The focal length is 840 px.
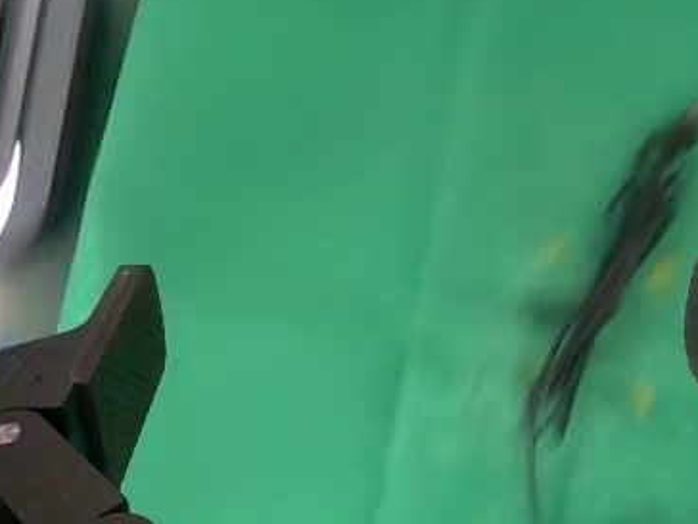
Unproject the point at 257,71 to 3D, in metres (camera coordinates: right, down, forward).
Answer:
(-0.043, -0.090, 0.397)

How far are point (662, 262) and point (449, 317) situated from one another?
0.343ft

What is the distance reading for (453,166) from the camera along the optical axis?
1.278 feet

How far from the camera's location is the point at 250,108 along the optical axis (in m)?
0.396

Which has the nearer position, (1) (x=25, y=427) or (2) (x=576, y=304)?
(1) (x=25, y=427)

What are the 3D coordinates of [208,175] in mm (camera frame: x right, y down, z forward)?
(-66, -41, 396)

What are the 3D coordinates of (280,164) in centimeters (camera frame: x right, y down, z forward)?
(-3.2, -4.6, 39.3)

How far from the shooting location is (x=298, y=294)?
0.389 metres

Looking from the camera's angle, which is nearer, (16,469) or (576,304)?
(16,469)

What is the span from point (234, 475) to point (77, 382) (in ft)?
0.950

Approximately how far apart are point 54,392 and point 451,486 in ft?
1.006

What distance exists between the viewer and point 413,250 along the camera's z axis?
38.9 cm

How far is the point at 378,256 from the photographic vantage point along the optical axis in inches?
15.32

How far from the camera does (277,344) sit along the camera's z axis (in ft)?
1.277

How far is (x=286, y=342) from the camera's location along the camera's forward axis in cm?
38.9

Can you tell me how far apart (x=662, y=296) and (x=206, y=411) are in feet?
0.722

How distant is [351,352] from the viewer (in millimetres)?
389

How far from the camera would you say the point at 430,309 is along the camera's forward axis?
389mm

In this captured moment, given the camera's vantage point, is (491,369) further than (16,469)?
Yes

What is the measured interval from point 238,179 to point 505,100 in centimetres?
13.1

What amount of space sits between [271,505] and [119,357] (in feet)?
0.922
